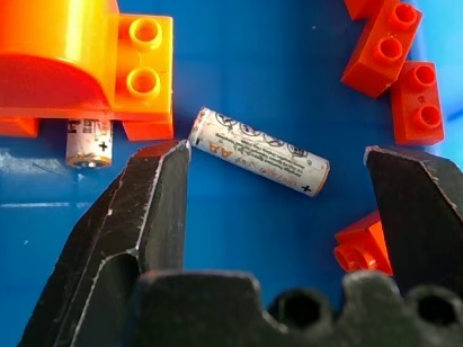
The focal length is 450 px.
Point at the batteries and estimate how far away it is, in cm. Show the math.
Pixel: (260, 152)
Opposite edges: (194, 124), (325, 182)
Size in the image = sqrt((325 - 194)^2 + (182 - 124)^2) = 143 px
Real size: about 4.7 cm
Depth = focal length * real size / size in the image = 450 * 4.7 / 143 = 14.8 cm
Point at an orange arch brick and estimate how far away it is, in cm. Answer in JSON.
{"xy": [38, 18], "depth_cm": 9.6}
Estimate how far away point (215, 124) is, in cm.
14.7
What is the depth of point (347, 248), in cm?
14.3
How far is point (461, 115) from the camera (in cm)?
15.3
